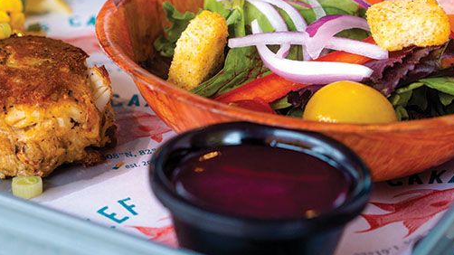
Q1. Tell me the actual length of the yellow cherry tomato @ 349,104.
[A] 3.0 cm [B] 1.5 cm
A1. [A] 3.0 cm

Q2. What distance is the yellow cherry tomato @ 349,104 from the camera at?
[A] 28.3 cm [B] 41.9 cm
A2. [B] 41.9 cm

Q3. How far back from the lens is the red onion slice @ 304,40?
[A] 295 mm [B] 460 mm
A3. [B] 460 mm

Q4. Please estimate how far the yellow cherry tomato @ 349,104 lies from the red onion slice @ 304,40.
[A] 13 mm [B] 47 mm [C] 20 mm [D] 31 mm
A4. [B] 47 mm

